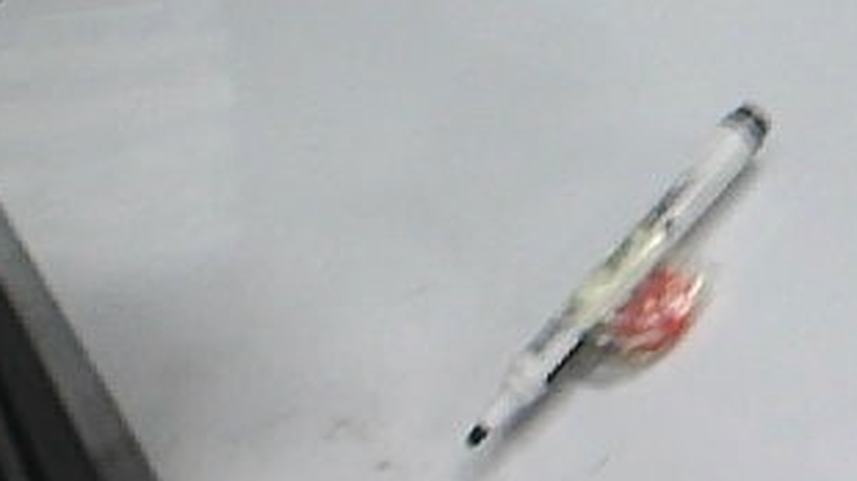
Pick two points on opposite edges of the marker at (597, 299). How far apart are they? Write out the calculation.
True span ~ 14.1 cm
Edge pixels: (470, 446), (759, 114)
Span in pixels = sqrt((759 - 470)**2 + (446 - 114)**2) = 440 px
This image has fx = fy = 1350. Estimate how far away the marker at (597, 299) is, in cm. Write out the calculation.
Distance = focal length * true span / span in pixels = 1350 * 14.1 / 440 = 43.3 cm
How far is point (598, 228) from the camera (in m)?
0.46
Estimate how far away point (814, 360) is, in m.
0.40
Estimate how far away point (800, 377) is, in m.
0.40
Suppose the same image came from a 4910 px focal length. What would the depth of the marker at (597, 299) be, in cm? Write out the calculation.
Distance = focal length * true span / span in pixels = 4910 * 14.1 / 440 = 157.3 cm
